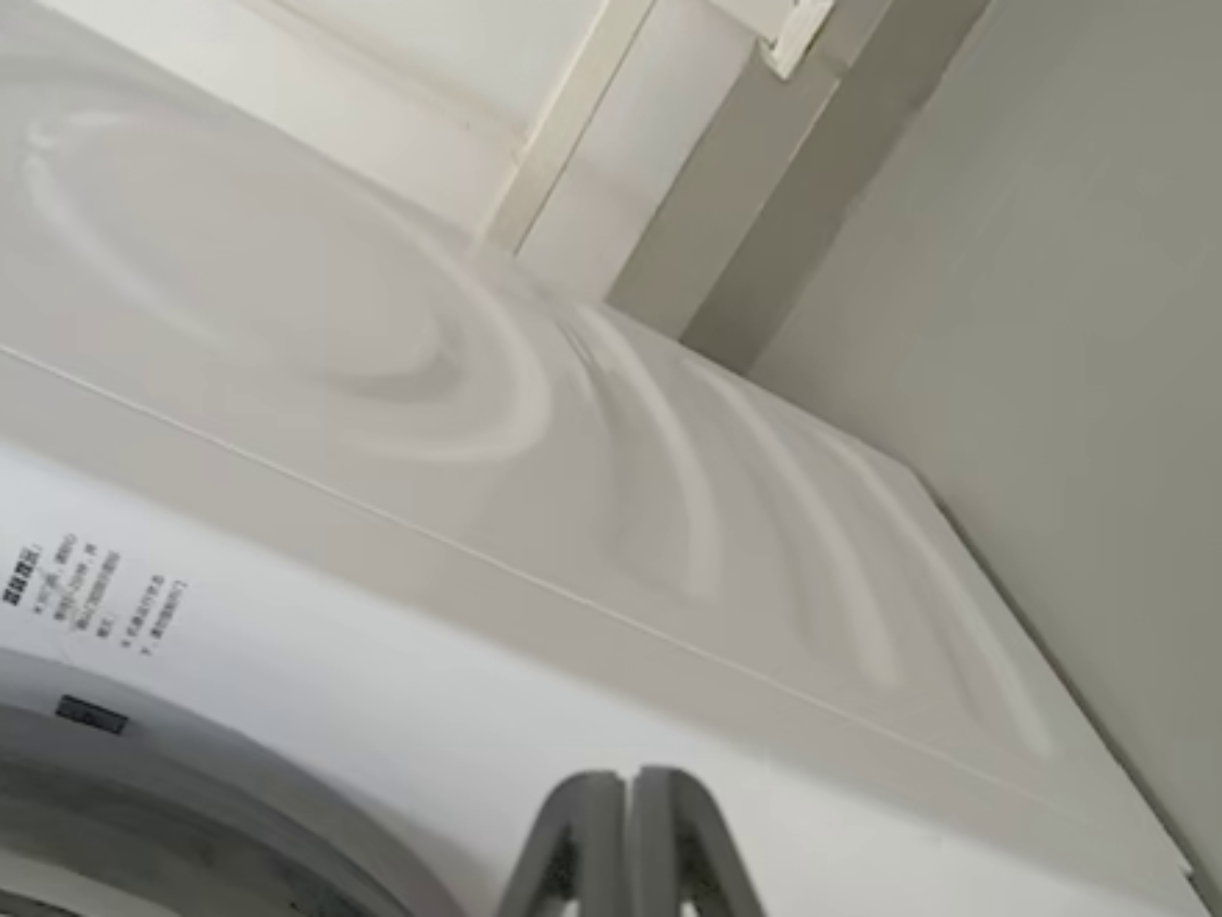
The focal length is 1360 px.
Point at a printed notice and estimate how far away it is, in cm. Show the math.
Location: (109, 601)
Edge pixels: (17, 557), (171, 627)
Size in the image = sqrt((171 - 17)^2 + (627 - 557)^2) = 169 px
Real size ≈ 5.0 cm
Depth = focal length * real size / size in the image = 1360 * 5.0 / 169 = 40.2 cm
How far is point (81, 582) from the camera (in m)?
0.414
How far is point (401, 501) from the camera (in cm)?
48.4
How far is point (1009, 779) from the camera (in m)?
0.567
